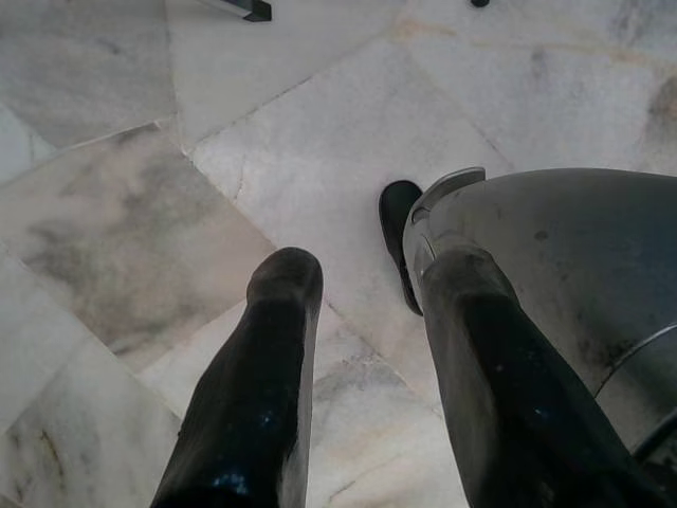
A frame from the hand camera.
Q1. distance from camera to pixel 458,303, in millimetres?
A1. I'd estimate 79 millimetres.

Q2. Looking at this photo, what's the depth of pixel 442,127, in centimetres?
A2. Close to 56.3 centimetres.

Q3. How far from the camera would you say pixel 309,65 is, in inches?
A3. I'd estimate 21.9 inches.

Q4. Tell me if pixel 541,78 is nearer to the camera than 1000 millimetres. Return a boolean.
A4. true

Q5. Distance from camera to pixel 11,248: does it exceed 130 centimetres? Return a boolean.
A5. false

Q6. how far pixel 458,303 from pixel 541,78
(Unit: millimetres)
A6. roughly 582 millimetres

